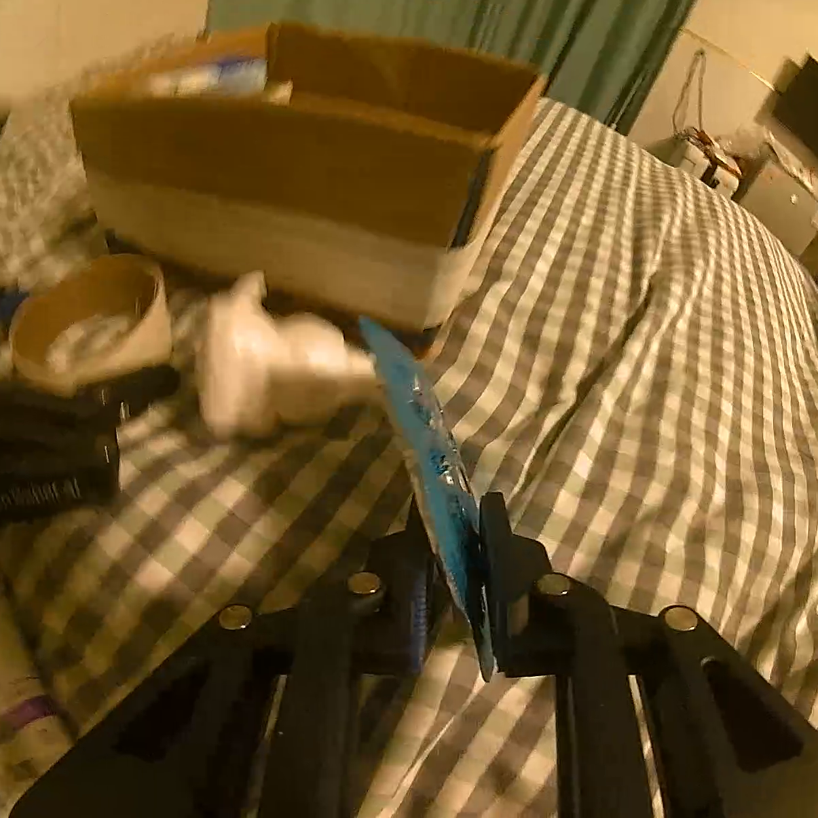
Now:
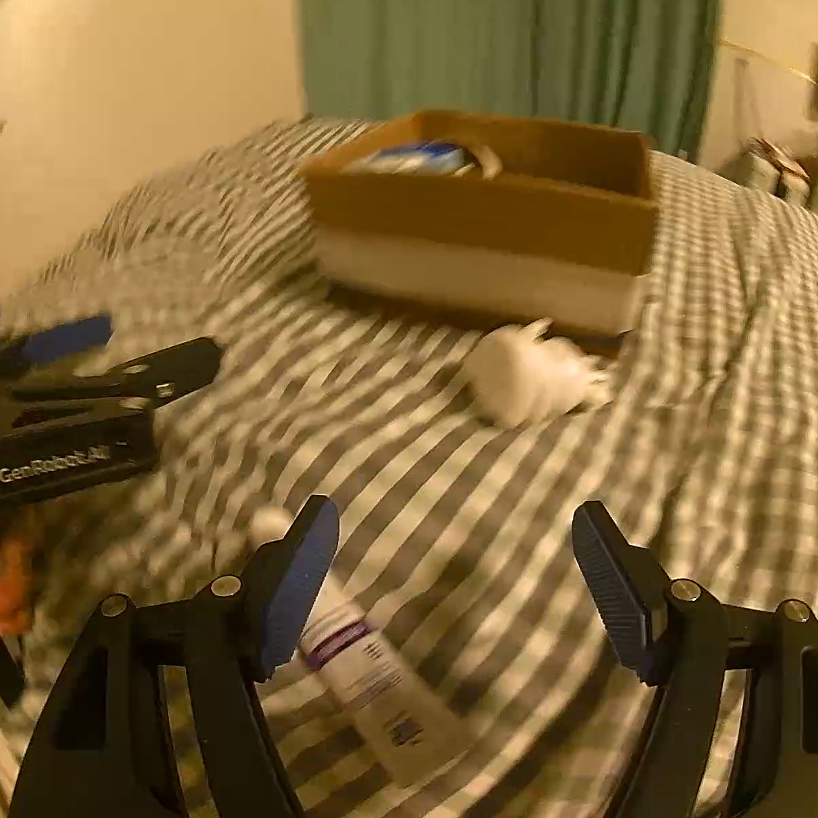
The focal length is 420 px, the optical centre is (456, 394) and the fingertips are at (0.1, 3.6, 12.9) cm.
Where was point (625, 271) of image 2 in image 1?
[430, 242]
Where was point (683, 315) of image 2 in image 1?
[539, 304]
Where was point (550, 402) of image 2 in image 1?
[275, 408]
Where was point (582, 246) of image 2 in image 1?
[370, 197]
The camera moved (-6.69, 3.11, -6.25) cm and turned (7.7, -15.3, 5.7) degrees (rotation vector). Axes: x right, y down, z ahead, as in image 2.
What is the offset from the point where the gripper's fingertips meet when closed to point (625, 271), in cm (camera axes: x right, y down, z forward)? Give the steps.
Same point in image 1: (430, 242)
Lens distortion: too large to triangulate
Depth ≈ 20.4 cm
Right of the camera ≈ 9.0 cm
Down from the camera ≈ -6.5 cm
Offset = (right, down, depth) - fingertips = (9.0, -6.5, 20.4) - (0.1, 3.6, 12.9) = (8.9, -10.1, 7.5) cm
Would the fingertips close on that exact spot? no
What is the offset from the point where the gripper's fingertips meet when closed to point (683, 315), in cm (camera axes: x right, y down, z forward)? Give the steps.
Same point in image 1: (539, 304)
Lens distortion: too large to triangulate
Depth ≈ 27.9 cm
Right of the camera ≈ 17.1 cm
Down from the camera ≈ -5.9 cm
Offset = (right, down, depth) - fingertips = (17.1, -5.9, 27.9) - (0.1, 3.6, 12.9) = (17.0, -9.5, 15.0) cm
Would the fingertips close on that exact spot? no
